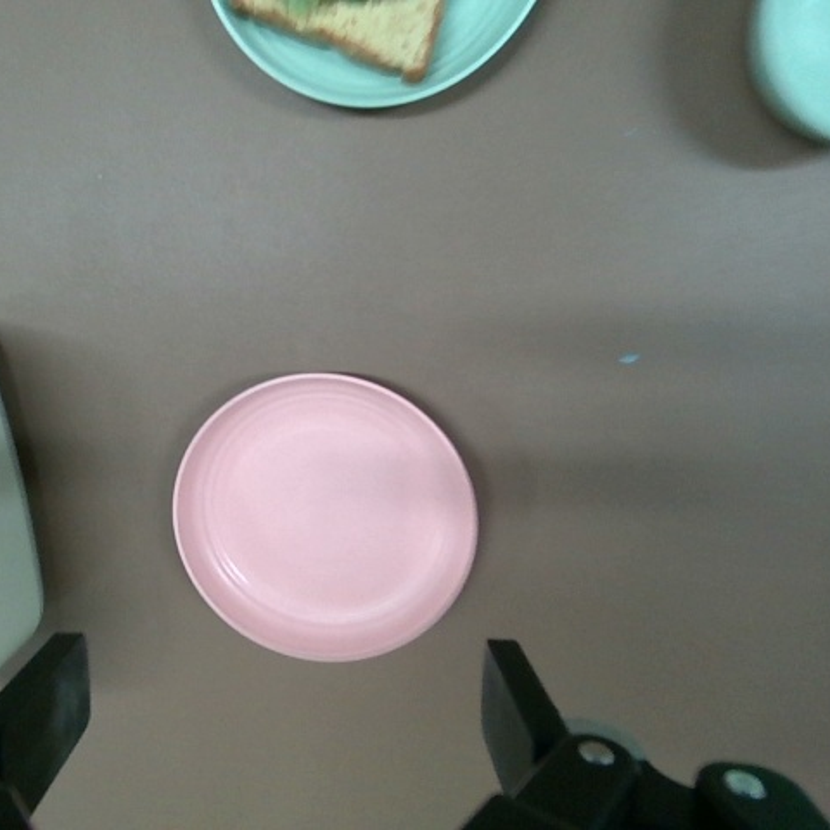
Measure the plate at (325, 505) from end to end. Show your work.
True span ≈ 20.3 cm
Opposite edges: (173, 517), (476, 517)
Span in the image = 476 - 173 = 303 px
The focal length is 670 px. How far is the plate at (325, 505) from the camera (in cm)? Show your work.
Distance = focal length × true span / span in the image = 670 × 20.3 / 303 = 44.9 cm
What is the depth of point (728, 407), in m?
0.412
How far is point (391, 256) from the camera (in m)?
0.415
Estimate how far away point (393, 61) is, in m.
0.370
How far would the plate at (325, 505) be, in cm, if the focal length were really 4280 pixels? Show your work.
Distance = focal length × true span / span in the image = 4280 × 20.3 / 303 = 286.7 cm
